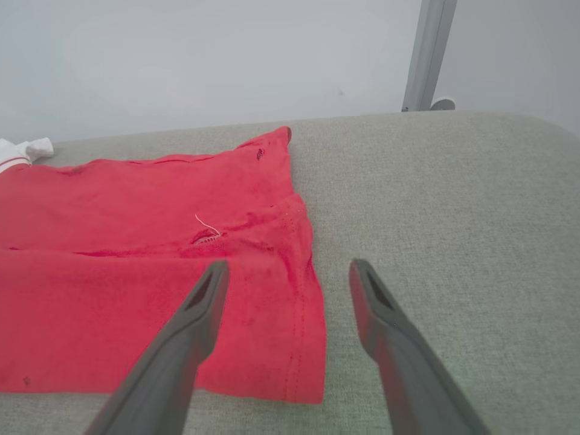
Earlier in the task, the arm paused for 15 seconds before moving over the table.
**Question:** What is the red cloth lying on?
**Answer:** A grey surface

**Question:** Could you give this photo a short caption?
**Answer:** Gripper over a red cloth

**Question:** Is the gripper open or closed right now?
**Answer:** The gripper is open.

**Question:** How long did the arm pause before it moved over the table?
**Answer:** It paused for 15 seconds.

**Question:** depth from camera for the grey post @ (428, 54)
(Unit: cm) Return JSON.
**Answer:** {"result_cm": 49.6}

